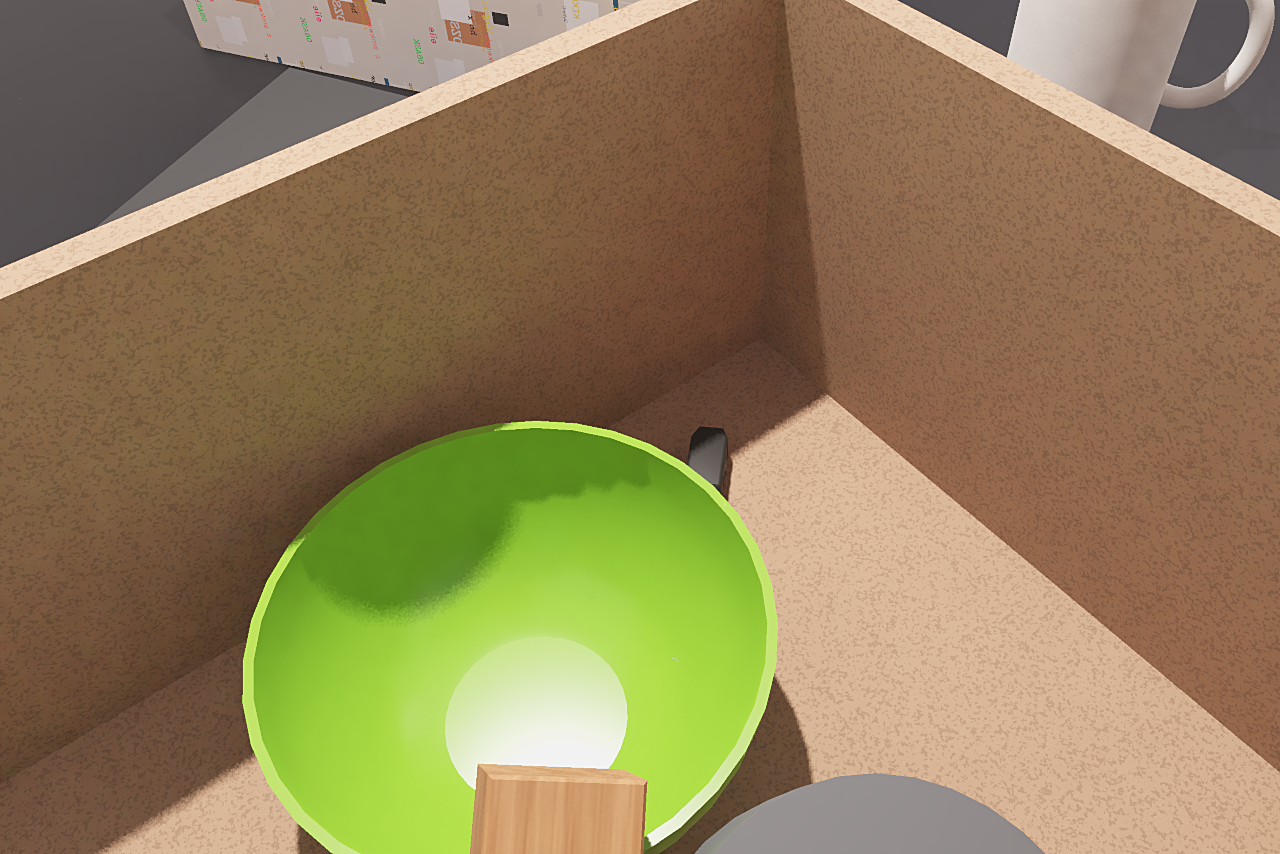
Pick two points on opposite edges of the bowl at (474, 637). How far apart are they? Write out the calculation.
True size ≈ 15.1 cm
Edges: (248, 637), (776, 637)
Size in pixels = 776 - 248 = 528 px
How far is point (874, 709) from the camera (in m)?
0.359
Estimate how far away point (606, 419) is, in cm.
44.0
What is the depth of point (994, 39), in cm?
62.6
